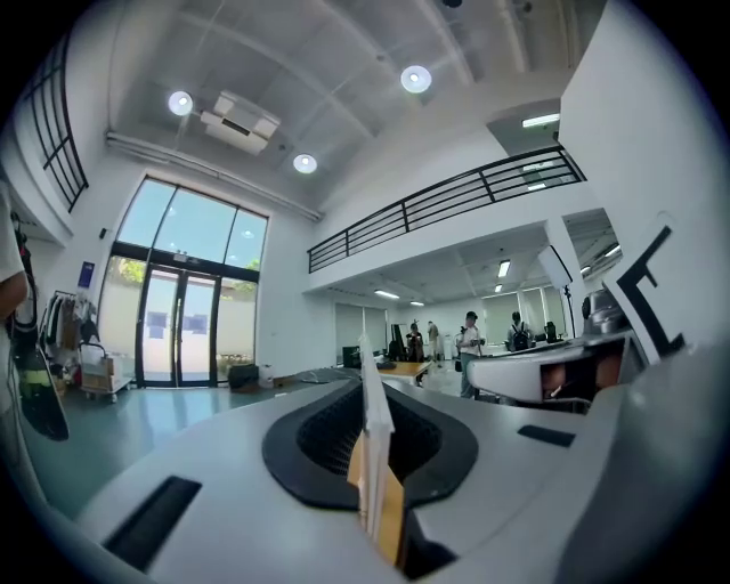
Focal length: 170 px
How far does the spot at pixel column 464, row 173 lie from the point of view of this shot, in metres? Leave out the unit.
2.155

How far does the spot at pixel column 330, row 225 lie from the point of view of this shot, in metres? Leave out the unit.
4.328

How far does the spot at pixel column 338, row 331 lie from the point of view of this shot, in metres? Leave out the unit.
5.292

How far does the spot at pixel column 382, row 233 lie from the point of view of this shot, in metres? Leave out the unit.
3.161

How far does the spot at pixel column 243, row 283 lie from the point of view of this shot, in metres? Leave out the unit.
3.501

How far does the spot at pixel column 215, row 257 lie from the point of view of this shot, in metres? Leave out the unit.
3.037

